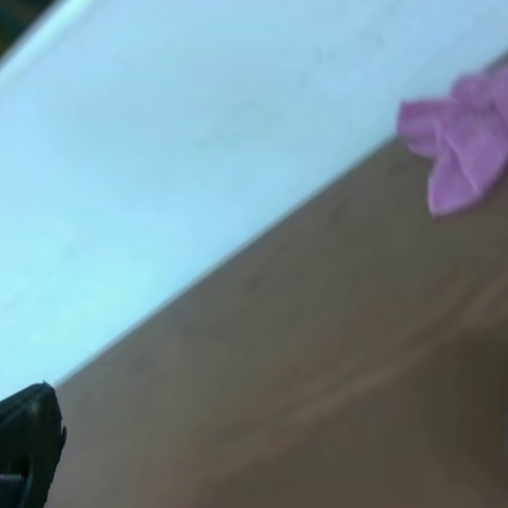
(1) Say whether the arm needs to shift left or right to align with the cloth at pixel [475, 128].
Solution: To line up with the cloth at pixel [475, 128], the gripper must shift right.
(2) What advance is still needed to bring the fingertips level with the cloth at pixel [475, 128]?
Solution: Counting only the direction the gripper points, the cloth at pixel [475, 128] is ahead of the jaw tips by 38.1 cm.
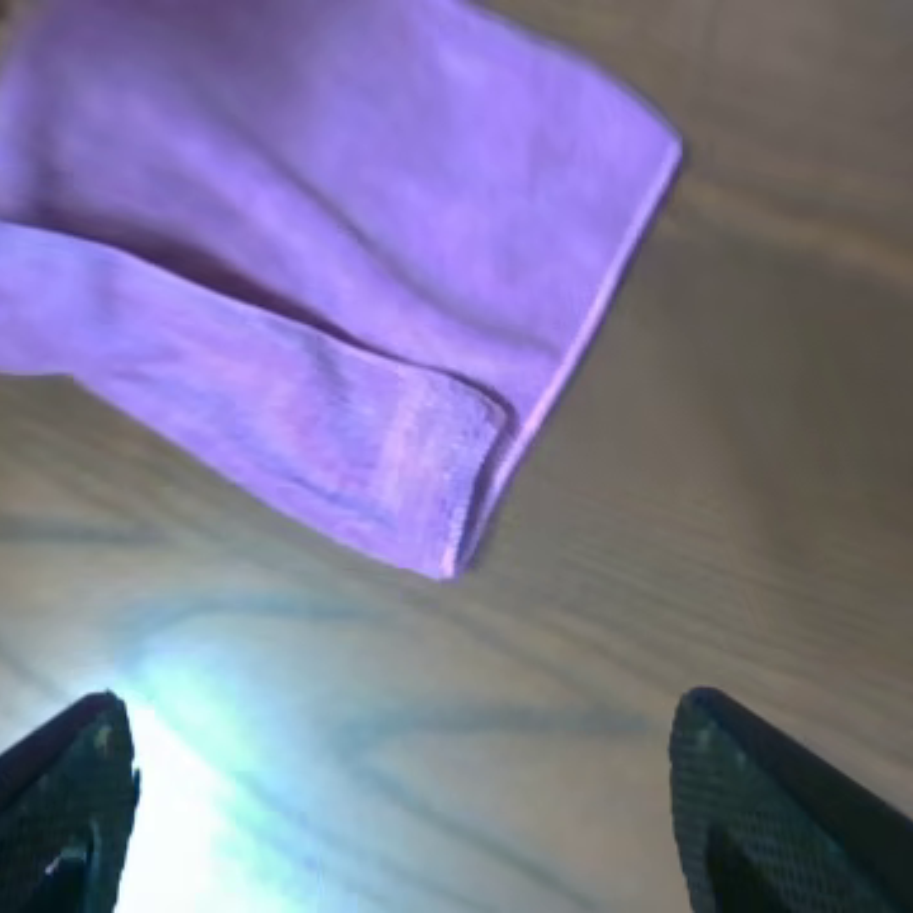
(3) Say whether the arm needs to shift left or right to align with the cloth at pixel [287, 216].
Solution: To line up with the cloth at pixel [287, 216], the gripper must shift left.
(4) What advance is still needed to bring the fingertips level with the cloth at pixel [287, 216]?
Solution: Counting only the direction the gripper points, the cloth at pixel [287, 216] is ahead of the jaw tips by 27.7 cm.
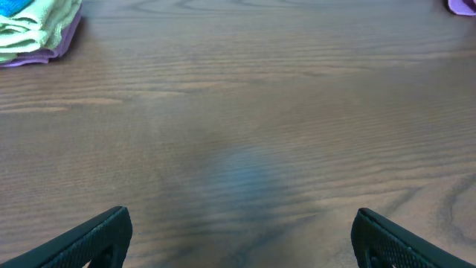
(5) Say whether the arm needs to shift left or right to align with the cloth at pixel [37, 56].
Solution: To line up with the cloth at pixel [37, 56], the gripper must shift left.
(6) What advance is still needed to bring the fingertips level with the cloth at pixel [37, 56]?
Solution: Counting only the direction the gripper points, the cloth at pixel [37, 56] is ahead of the jaw tips by 25.2 cm.
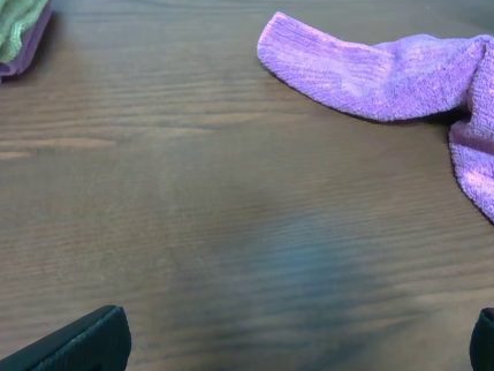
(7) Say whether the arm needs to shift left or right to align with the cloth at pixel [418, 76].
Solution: To line up with the cloth at pixel [418, 76], the gripper must shift right.
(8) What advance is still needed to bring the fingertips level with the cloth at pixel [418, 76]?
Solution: Counting only the direction the gripper points, the cloth at pixel [418, 76] is ahead of the jaw tips by 24.6 cm.
